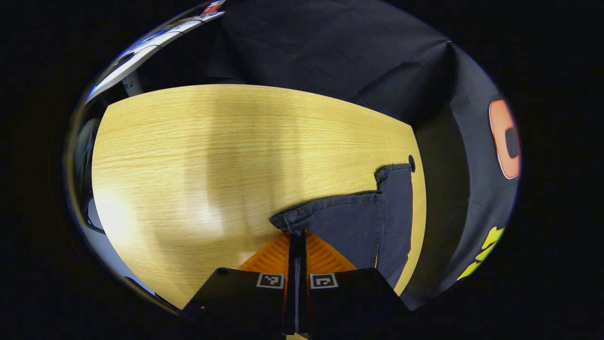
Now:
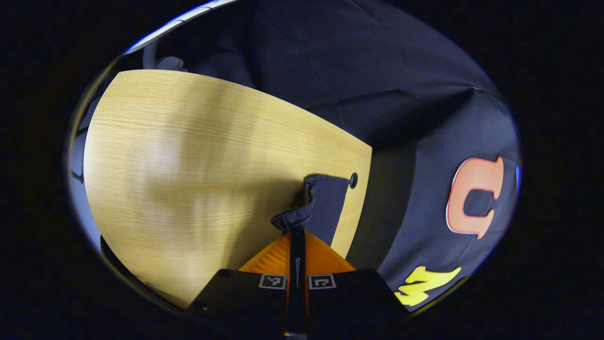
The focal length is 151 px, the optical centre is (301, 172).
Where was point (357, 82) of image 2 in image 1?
[365, 67]
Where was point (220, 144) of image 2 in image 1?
[277, 157]
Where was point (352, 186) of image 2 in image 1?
[412, 169]
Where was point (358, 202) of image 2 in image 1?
[421, 185]
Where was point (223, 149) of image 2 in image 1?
[283, 161]
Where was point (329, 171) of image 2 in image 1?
[391, 159]
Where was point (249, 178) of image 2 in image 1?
[325, 189]
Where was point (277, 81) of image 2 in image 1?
hidden
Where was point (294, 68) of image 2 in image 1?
[300, 75]
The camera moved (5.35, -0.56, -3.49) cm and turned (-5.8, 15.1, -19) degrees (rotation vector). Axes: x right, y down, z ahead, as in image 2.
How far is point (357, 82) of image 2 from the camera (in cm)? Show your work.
Same point in image 1: (365, 67)
Lens distortion: too large to triangulate
Depth ≈ 43.6 cm
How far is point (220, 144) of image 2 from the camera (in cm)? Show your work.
Same point in image 1: (277, 157)
Lens distortion: too large to triangulate
Depth ≈ 17.9 cm
